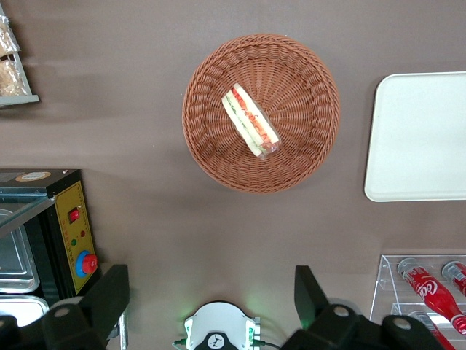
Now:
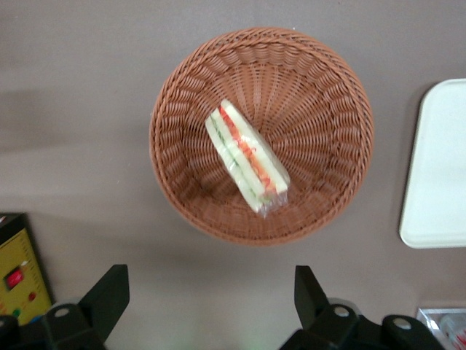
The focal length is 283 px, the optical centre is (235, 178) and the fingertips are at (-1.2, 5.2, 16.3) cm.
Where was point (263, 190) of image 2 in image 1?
[262, 142]
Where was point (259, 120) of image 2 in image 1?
[260, 99]
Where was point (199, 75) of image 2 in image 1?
[219, 65]
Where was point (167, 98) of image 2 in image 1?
[196, 80]
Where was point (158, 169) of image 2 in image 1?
[187, 132]
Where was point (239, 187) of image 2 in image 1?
[246, 141]
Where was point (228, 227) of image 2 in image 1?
[235, 179]
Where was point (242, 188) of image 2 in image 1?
[247, 141]
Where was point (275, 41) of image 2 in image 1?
[272, 43]
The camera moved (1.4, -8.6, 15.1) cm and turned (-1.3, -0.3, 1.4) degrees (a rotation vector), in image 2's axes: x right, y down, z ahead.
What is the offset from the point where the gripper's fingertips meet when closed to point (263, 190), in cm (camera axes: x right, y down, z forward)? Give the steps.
Match in image 1: (262, 142)
Lens distortion: small
Without the rotation = (262, 142) rotated by (1.3, 0.3, -1.4) degrees = (263, 135)
Disparity in y = 135 − 190 = -55 px
Pixels from centre = 135 − 178 = -43 px
Depth = (focal length × move down − pixels from centre × move ahead) ÷ disparity = (283 × (-8.6) − (-43) × 15.1) ÷ (-55) = (-2433.8 − (-649.3)) ÷ (-55) = -1784.5 ÷ (-55) = 32.4 cm
Right of the camera = (x − centre x) × depth ÷ focal length = (263 − 235) × 32.4 ÷ 283 = 3.2 cm
Down from the camera = (y − centre y) × depth ÷ focal length = (190 − 178) × 32.4 ÷ 283 = 1.4 cm
From the fingertips = (right, down, depth) − fingertips = (3.2, 1.4, 32.4) − (-1.2, 5.2, 16.3) = (4.4, -3.8, 16.1) cm
If I closed now, would that point be between the fingertips? no
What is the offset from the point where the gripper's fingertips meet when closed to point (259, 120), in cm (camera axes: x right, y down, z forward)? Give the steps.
Match in image 1: (260, 99)
Lens distortion: small
Without the rotation = (260, 99) rotated by (1.3, 0.3, -1.4) degrees = (260, 91)
Disparity in y = 91 − 120 = -29 px
Pixels from centre = 91 − 178 = -87 px
Depth = (focal length × move down − pixels from centre × move ahead) ÷ disparity = (283 × (-8.6) − (-87) × 15.1) ÷ (-29) = (-2433.8 − (-1313.7)) ÷ (-29) = -1120.1 ÷ (-29) = 38.6 cm
Right of the camera = (x − centre x) × depth ÷ focal length = (259 − 235) × 38.6 ÷ 283 = 3.3 cm
Down from the camera = (y − centre y) × depth ÷ focal length = (120 − 178) × 38.6 ÷ 283 = -7.9 cm
From the fingertips = (right, down, depth) − fingertips = (3.3, -7.9, 38.6) − (-1.2, 5.2, 16.3) = (4.5, -13.1, 22.3) cm
If I closed now, would that point be between the fingertips? no
